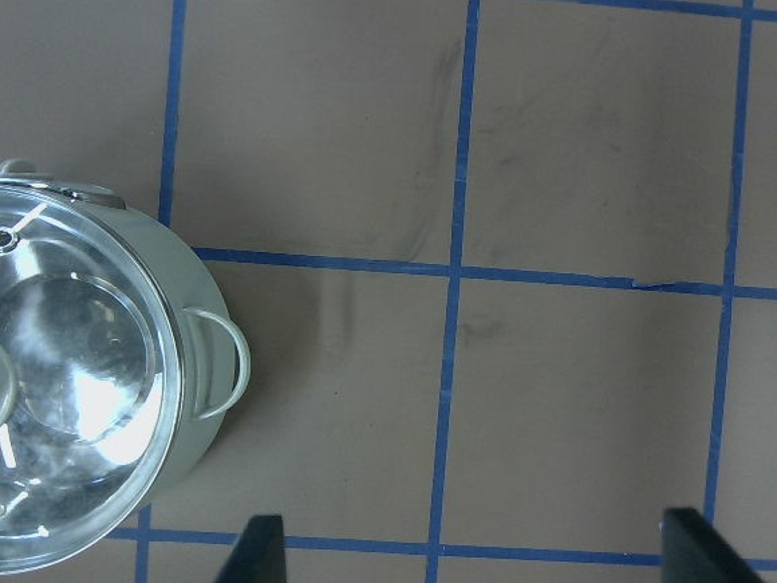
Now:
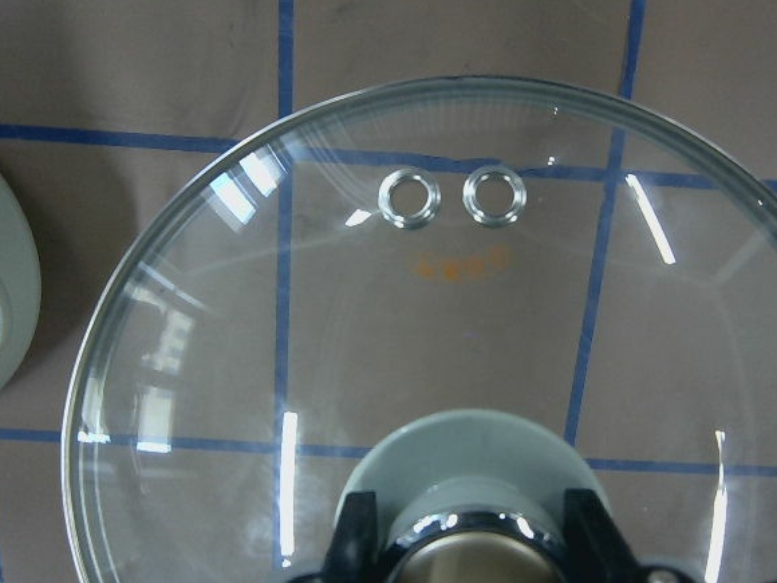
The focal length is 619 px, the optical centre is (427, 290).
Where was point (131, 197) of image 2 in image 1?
[322, 311]
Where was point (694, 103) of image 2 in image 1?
out of view
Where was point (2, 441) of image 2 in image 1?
[170, 543]
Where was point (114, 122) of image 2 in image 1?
[314, 248]
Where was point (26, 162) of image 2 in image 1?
[235, 281]
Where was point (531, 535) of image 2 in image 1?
out of view
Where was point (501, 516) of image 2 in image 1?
out of view
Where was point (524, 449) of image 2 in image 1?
out of view
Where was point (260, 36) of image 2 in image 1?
[440, 181]
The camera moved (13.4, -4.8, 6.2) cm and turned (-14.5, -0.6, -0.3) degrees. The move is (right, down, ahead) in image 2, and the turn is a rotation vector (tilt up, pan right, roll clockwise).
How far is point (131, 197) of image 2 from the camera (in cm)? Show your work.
Match in image 1: (322, 311)
Lens distortion: small
Corrected for the turn = (322, 311) rotated by (14.5, 0.6, 0.3) degrees = (327, 152)
Shift in x = 327 - 131 = 196 px
Pixels from centre = 327 - 427 = -100 px
Depth = (focal length * move right - pixels from centre * move ahead) / shift = (619 * 13.4 - (-100) * 6.2) / 196 = (8294.6 - (-620)) / 196 = 8914.6 / 196 = 45.5 cm
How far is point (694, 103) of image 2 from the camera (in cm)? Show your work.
Match in image 1: out of view, so can't triangulate
Depth by eye ≈ 45.4 cm
